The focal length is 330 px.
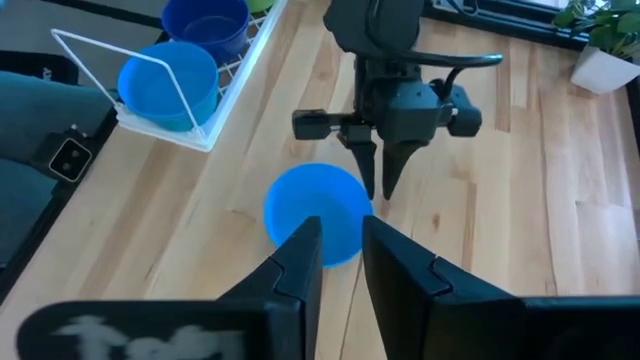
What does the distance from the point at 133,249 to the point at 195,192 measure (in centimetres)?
9.4

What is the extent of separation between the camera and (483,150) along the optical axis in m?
0.45

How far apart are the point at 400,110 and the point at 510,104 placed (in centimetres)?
32.2

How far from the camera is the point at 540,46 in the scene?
0.55 metres

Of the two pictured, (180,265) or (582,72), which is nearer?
(180,265)

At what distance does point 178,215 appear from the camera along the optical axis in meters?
0.39

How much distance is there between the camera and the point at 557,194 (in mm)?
429

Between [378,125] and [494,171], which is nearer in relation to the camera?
[378,125]

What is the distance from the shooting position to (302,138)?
309mm

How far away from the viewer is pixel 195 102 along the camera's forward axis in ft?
1.40

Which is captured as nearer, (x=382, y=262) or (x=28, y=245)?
(x=382, y=262)

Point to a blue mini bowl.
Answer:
(312, 216)

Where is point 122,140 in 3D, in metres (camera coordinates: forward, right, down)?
(0.433, -0.262, -0.051)

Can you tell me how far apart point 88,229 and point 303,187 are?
0.849 ft

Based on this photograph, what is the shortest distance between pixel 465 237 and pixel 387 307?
358mm

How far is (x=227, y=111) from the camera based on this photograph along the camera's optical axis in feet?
1.49

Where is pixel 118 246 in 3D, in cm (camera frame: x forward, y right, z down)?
(37.4, -23.1, 7.9)

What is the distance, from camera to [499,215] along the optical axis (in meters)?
0.41
